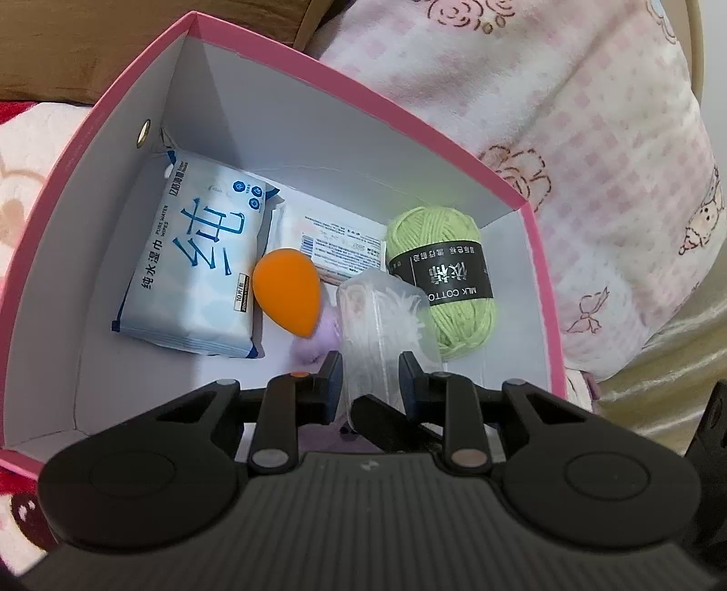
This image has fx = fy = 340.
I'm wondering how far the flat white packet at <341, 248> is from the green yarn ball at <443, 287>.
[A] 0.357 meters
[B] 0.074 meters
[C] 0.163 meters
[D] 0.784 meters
[B] 0.074 meters

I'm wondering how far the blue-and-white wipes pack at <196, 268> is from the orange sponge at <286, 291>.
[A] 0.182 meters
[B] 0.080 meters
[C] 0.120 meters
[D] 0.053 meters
[D] 0.053 meters

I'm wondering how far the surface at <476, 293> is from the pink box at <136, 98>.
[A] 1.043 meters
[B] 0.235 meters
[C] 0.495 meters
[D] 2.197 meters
[B] 0.235 meters

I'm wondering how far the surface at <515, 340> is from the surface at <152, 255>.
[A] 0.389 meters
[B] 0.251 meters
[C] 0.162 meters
[B] 0.251 meters

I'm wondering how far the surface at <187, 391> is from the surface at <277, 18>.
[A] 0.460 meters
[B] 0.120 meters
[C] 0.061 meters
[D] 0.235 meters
[D] 0.235 meters

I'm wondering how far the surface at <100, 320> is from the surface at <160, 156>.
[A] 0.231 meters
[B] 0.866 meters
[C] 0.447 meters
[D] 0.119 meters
[D] 0.119 meters

